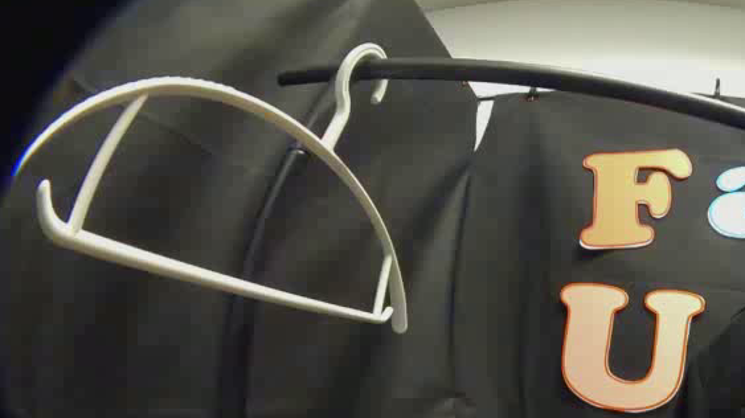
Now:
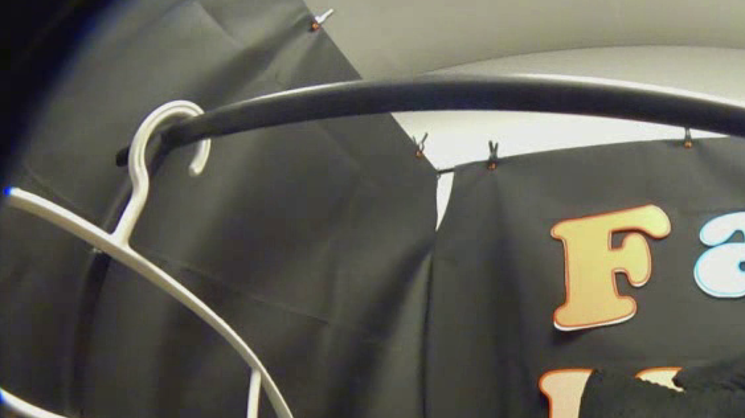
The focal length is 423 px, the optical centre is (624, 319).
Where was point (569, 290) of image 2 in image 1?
[596, 214]
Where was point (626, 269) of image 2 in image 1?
[648, 202]
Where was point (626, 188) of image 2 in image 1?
[655, 133]
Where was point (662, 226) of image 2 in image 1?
[684, 169]
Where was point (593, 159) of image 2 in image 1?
[627, 104]
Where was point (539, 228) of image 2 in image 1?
[572, 158]
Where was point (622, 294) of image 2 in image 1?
[643, 223]
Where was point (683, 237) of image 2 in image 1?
[702, 181]
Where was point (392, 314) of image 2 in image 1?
[430, 225]
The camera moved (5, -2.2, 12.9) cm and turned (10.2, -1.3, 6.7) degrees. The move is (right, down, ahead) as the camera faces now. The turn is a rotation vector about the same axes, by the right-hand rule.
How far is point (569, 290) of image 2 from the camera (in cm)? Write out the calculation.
Match in image 1: (596, 214)
Lens distortion: too large to triangulate
Estimated depth ~ 91.2 cm
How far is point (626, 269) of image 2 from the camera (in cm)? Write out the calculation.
Match in image 1: (648, 202)
Lens distortion: too large to triangulate
Estimated depth ~ 90.6 cm
